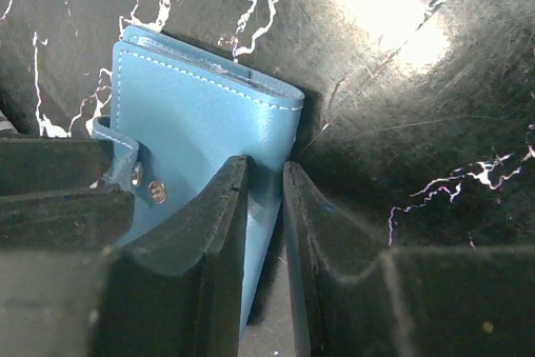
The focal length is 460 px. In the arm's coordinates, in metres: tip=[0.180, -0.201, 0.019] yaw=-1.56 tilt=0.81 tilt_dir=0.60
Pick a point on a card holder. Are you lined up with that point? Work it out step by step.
Card holder: at (203, 111)
Where the gripper would land if lowered straight down: (264, 169)
Gap right in the picture ~ -0.020 m
Gap up in the picture ~ 0.019 m
Picture right, in the arm's axes = (cos(yaw), sin(yaw)) = (cos(-1.56), sin(-1.56)) = (0.011, -1.000)
Picture up, in the arm's axes = (-sin(yaw), cos(yaw)) = (1.000, 0.011)
Move = gap right * picture right + gap up * picture up = -0.020 * (0.011, -1.000) + 0.019 * (1.000, 0.011) = (0.019, 0.020) m
Target = tip + move = (0.180, -0.201) + (0.019, 0.020) = (0.199, -0.181) m
Distance to move = sqrt(0.019**2 + 0.020**2) = 0.028 m
Lined up (within 0.02 m)? 0.028 >= 0.02, so no
